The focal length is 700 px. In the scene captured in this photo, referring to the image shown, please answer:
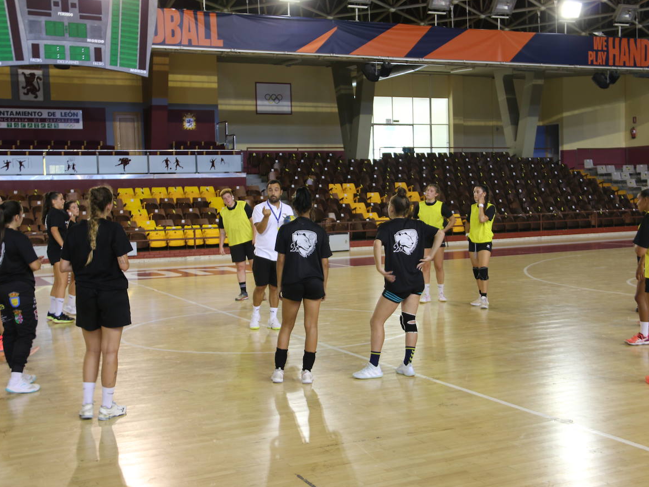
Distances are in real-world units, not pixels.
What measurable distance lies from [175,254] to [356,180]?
8896mm

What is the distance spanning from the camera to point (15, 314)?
239 inches

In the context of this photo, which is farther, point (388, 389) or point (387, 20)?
point (387, 20)

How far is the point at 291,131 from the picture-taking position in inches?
1255

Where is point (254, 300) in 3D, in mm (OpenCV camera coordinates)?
(-891, 727, 8917)

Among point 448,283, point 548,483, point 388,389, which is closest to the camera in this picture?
point 548,483

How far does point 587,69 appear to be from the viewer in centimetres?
2881

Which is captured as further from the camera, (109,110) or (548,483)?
(109,110)

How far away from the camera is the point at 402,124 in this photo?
35066 millimetres

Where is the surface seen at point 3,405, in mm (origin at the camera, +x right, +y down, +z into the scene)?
(-2650, 1339, 5801)

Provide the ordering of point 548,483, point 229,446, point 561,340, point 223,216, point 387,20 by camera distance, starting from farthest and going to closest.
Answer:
1. point 387,20
2. point 223,216
3. point 561,340
4. point 229,446
5. point 548,483

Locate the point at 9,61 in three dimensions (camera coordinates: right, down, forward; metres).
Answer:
(-8.81, -5.09, 19.74)

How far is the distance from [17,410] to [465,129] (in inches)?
1293

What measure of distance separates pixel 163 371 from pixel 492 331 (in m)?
4.02

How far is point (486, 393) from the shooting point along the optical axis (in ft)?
19.3

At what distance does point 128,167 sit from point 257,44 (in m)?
5.94

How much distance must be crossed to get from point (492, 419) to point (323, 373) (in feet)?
6.52

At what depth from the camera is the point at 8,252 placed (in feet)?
19.8

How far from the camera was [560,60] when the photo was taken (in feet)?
91.6

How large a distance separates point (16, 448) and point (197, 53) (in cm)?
2098

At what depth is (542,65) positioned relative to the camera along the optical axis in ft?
90.6

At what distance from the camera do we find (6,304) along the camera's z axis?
6.05m
